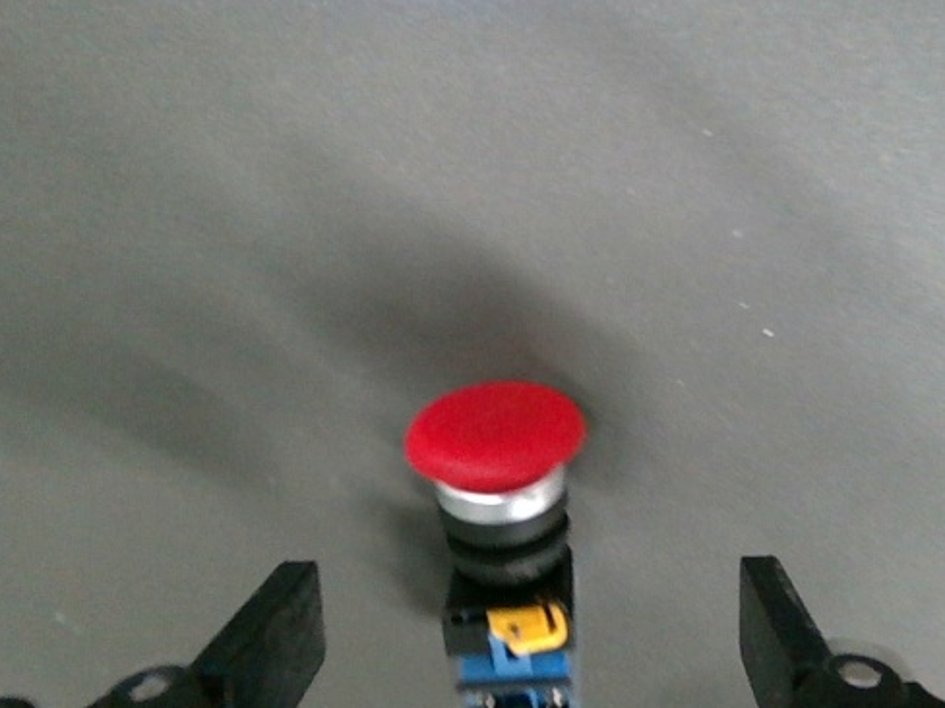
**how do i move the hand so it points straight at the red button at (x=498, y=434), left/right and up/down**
left by 0.7cm, up by 4.0cm

